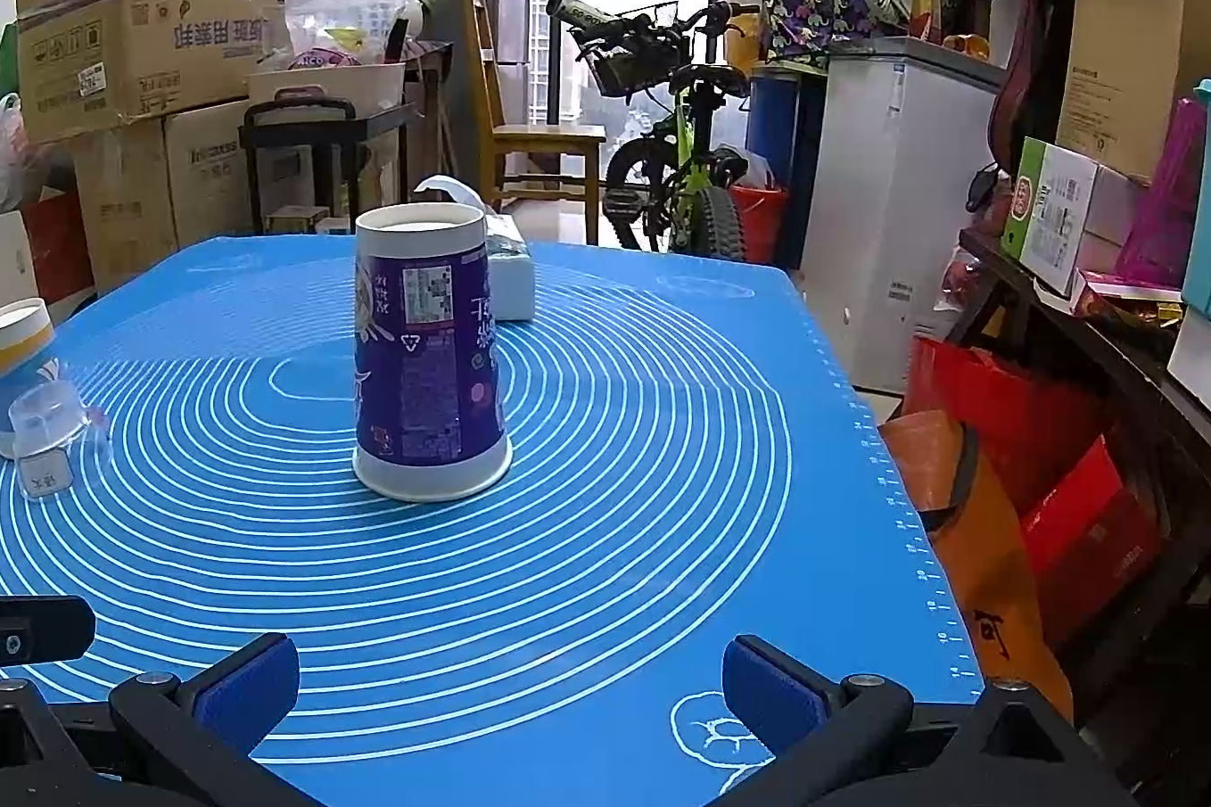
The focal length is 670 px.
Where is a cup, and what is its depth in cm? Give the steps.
Position in the image: (431, 438)
Endpoints: (432, 203), (432, 500)
Size in pixels = 500 − 203 = 297 px
Actual size ≈ 13.6 cm
Depth = focal length × actual size / size in pixels = 670 × 13.6 / 297 = 30.7 cm
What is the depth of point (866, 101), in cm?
123.1
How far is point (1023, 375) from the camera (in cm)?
81.2
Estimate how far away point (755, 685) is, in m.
0.118
